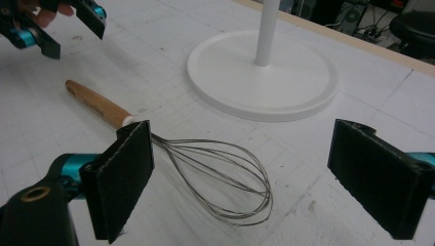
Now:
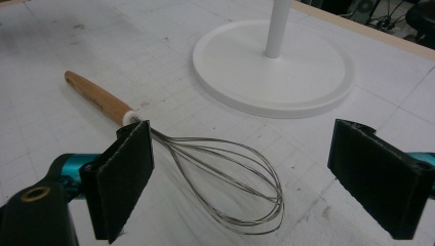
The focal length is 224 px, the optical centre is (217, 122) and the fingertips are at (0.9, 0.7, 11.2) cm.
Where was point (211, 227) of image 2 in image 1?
[206, 221]
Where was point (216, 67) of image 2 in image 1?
[210, 74]
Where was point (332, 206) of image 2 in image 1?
[317, 200]
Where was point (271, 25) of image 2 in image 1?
[260, 35]
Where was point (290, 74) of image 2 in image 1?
[279, 81]
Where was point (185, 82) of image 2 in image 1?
[180, 89]
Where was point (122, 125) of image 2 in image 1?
[122, 127]
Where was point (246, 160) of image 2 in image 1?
[239, 159]
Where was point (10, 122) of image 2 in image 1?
[13, 129]
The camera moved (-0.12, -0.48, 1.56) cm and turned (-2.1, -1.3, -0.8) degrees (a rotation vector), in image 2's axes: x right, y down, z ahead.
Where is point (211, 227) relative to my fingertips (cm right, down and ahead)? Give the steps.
Match in image 1: (206, 221)
Lens distortion: small
With the camera's turn undone = (206, 221) rotated by (2.1, 1.3, 0.8) degrees = (210, 211)
Parallax in y = 211 - 227 = -16 px
Pixels from centre = 211 - 122 = 89 px
Depth = (focal length * move down - pixels from centre * move ahead) / parallax = (224 * (-0.48) - 89 * 1.56) / (-16) = (-107.52 - 138.84) / (-16) = -246.36 / (-16) = 15.4 cm
Right of the camera = (x - centre x) * depth / focal length = (211 - 217) * 15.4 / 224 = -0.4 cm
Down from the camera = (y - centre y) * depth / focal length = (227 - 122) * 15.4 / 224 = 7.2 cm
From the fingertips = (right, down, depth) - fingertips = (-0.4, 7.2, 15.4) - (0.9, 0.7, 11.2) = (-1.3, 6.5, 4.2) cm
Would closing now pinch that exact spot? no
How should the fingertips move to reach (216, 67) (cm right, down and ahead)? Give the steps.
Match in image 1: (210, 74)
Lens distortion: small
With the camera's turn undone = (210, 74) rotated by (2.1, 1.3, 0.8) degrees = (216, 65)
Parallax in y = 65 - 67 = -2 px, too small to triangulate
Depth by eye ≈ 27.2 cm
Right of the camera ≈ 0.0 cm
Down from the camera ≈ -6.8 cm
From the fingertips = (right, down, depth) - fingertips = (0.0, -6.8, 27.2) - (0.9, 0.7, 11.2) = (-0.9, -7.5, 16.0) cm
Would closing now pinch that exact spot? no
